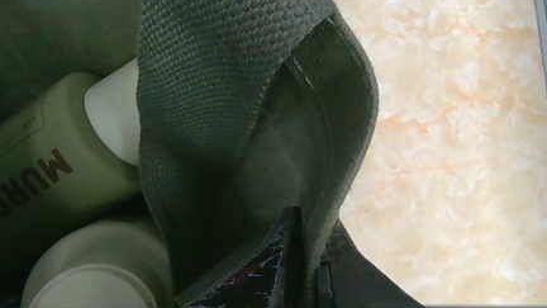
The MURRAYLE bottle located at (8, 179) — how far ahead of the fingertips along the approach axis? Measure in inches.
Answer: 2.2 in
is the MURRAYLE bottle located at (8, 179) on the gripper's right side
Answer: no
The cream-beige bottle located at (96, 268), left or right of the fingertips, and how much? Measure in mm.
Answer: left by 80 mm
